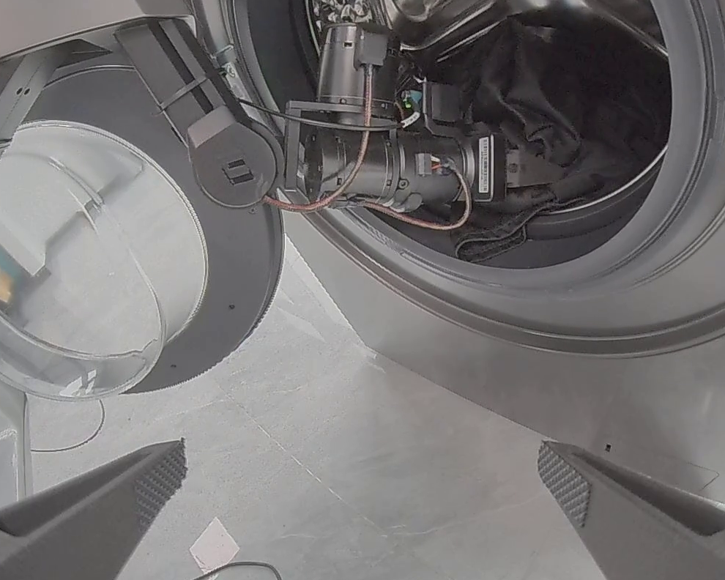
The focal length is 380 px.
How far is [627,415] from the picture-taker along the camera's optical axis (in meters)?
0.301

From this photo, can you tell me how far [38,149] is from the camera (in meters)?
0.266

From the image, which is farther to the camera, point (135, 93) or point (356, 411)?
point (356, 411)

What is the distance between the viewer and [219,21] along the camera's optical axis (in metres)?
0.249

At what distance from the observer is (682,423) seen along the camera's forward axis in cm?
25.3

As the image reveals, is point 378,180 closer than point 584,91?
Yes

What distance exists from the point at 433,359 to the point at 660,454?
0.300 metres

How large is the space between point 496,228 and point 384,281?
146 millimetres

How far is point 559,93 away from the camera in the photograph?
12.09 inches

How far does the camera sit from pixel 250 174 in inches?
8.65

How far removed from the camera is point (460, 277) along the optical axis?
32.3 centimetres

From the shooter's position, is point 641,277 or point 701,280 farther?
point 641,277

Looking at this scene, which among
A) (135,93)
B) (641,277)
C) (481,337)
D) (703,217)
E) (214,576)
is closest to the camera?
(703,217)

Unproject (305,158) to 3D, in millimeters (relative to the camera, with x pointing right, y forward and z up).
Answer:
(-36, 229, 83)

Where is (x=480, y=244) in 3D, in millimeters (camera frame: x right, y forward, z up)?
(102, 320, 38)

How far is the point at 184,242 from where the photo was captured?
365 millimetres

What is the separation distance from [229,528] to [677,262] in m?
0.694

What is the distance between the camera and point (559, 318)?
0.275m

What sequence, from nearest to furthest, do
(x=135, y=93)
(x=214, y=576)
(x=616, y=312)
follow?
(x=616, y=312) < (x=135, y=93) < (x=214, y=576)

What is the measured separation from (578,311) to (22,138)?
0.496 meters

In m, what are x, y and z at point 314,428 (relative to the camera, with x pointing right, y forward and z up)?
(-0.082, 0.640, -0.240)

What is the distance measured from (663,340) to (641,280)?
0.056 metres

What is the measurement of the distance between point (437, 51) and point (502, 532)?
638 millimetres
